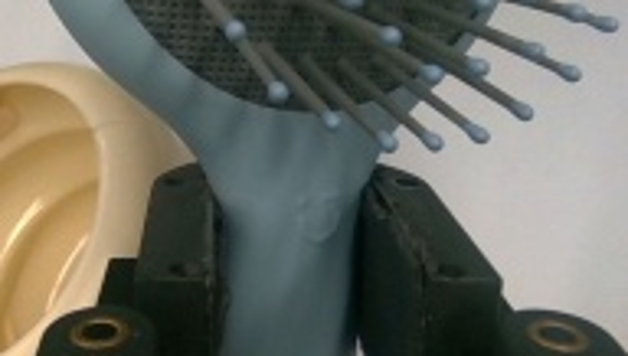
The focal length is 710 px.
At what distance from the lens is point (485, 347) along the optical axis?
77 millimetres

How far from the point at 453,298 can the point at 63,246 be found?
0.190 meters

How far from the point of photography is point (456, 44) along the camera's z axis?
0.090 meters

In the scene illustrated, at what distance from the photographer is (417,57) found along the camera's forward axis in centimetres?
8.7

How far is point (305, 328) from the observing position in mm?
91

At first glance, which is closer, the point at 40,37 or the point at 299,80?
the point at 299,80

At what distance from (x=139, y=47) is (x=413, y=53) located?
32 millimetres

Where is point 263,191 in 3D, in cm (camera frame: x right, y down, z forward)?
(-0.7, 0.2, 9.0)

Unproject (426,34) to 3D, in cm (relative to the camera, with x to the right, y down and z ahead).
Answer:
(1.3, -1.7, 8.7)

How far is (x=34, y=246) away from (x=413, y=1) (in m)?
0.187

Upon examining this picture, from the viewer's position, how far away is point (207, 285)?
0.243 ft

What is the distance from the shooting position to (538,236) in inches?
9.00

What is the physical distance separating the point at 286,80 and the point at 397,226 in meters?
0.022

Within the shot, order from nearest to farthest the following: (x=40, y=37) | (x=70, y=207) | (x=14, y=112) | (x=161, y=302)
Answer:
(x=161, y=302), (x=14, y=112), (x=70, y=207), (x=40, y=37)

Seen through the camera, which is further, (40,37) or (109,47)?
(40,37)

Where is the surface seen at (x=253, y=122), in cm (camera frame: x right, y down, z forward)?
(-0.8, -0.7, 8.9)

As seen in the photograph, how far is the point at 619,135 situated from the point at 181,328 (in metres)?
0.197

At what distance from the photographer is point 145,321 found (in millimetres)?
71

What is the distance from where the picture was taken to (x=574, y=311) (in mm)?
218

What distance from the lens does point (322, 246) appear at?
0.301ft

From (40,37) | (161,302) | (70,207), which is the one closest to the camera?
(161,302)

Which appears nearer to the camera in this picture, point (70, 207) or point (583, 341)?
point (583, 341)
